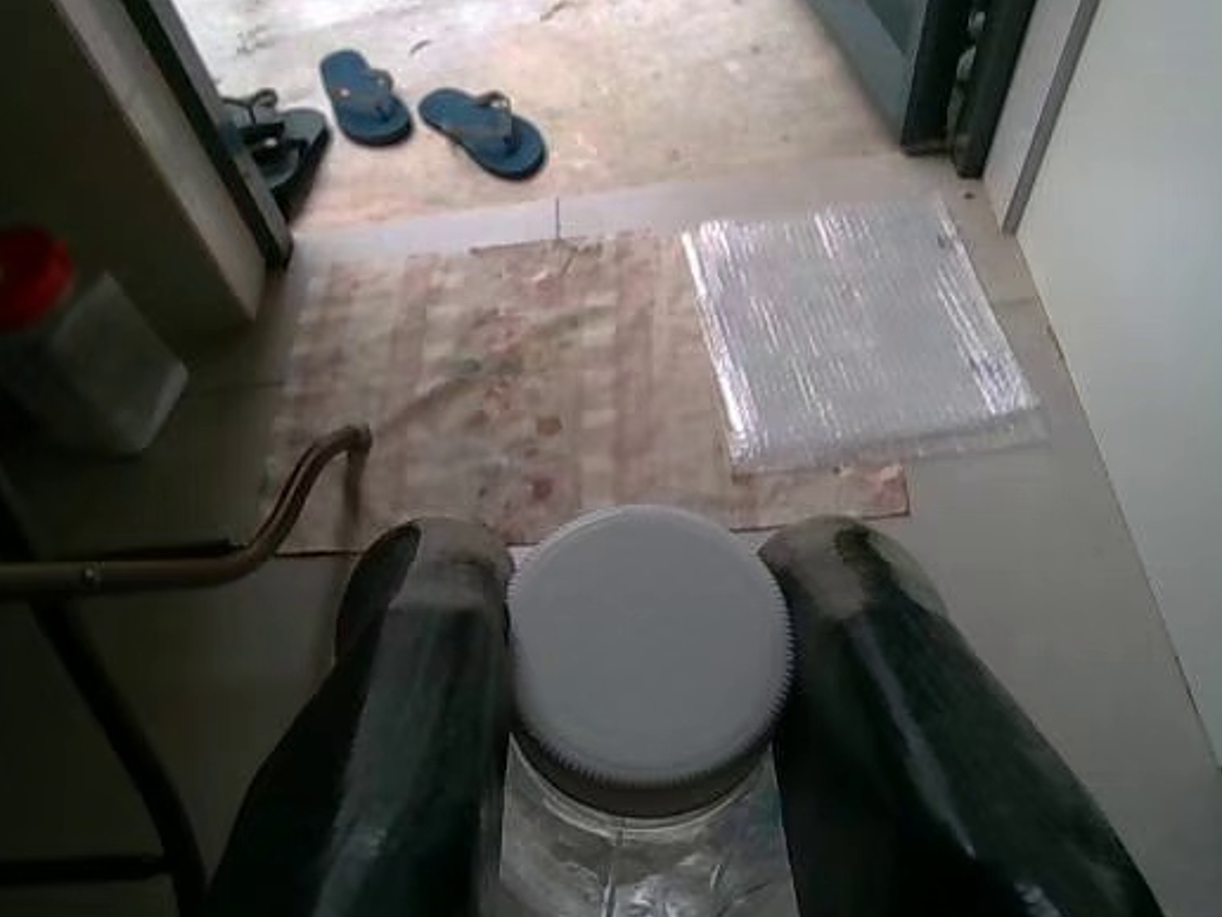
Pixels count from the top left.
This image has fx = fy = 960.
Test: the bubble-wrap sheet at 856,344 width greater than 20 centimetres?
yes

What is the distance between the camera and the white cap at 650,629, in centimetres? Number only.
8.3

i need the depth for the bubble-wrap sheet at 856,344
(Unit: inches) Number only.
38.2

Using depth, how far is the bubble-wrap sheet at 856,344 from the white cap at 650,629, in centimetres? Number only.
95.0

